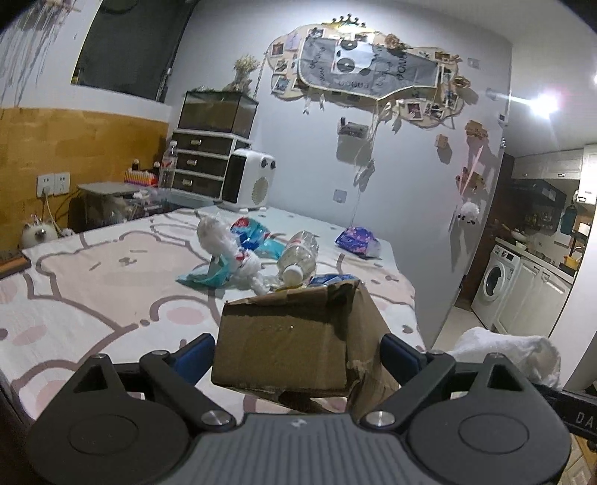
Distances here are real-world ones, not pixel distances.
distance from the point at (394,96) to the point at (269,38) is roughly 68.7cm
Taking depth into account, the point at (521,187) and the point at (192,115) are 321.1cm apart.
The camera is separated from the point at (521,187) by 225.0cm.
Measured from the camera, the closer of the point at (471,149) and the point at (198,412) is the point at (198,412).
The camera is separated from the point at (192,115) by 104.5cm.
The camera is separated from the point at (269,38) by 101.6cm.
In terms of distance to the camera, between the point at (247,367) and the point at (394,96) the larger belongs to the point at (394,96).
